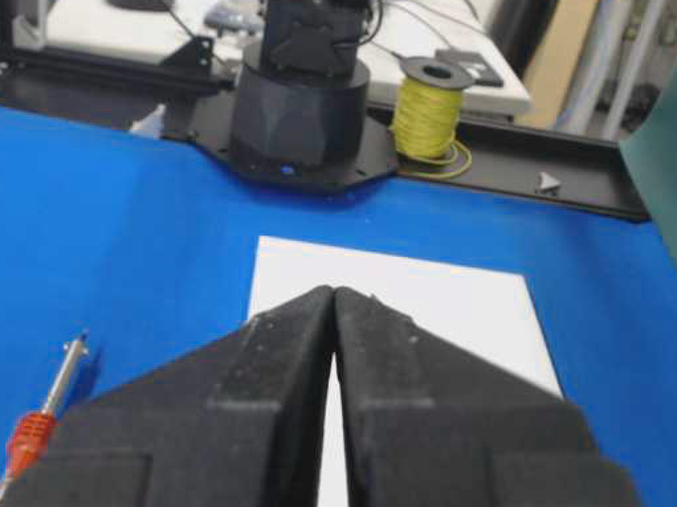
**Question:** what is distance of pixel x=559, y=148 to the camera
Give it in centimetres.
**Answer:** 97.8 cm

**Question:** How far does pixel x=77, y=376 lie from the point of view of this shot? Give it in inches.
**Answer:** 20.9 in

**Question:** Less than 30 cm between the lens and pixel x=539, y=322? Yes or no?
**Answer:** no

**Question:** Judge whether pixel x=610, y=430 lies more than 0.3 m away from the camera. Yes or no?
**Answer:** yes

